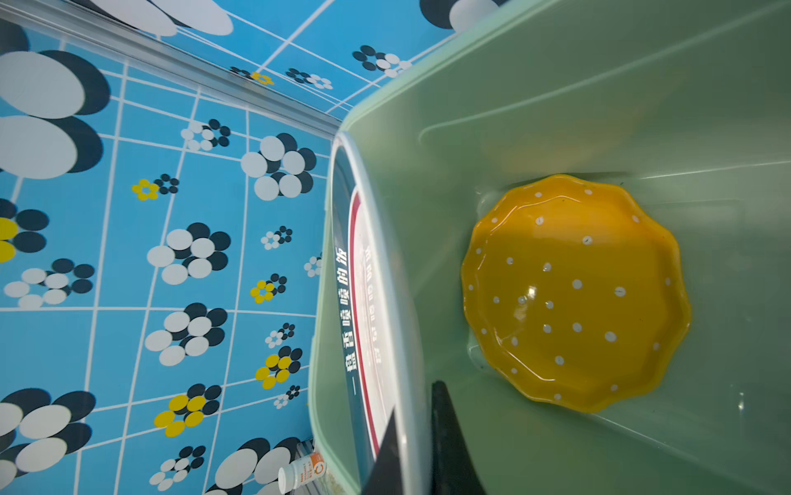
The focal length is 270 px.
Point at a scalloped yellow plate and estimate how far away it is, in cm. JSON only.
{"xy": [578, 310], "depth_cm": 24.6}
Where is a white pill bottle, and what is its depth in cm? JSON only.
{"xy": [306, 470], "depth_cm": 55.3}
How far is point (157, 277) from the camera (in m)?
0.481
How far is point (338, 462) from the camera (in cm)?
19.0
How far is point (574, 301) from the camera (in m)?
0.248
